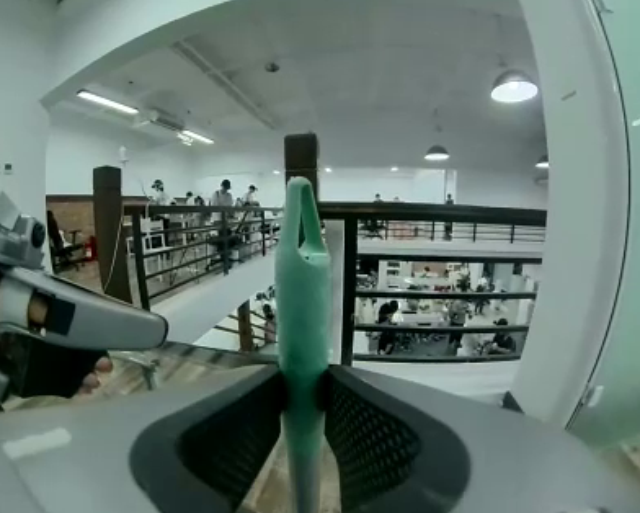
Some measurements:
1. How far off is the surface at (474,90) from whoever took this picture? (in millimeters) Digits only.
3502
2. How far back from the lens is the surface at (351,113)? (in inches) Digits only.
198.2
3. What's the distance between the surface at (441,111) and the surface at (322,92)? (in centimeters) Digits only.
245.3
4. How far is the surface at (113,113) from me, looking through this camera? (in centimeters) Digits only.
346.1
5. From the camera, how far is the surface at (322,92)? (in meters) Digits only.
4.229
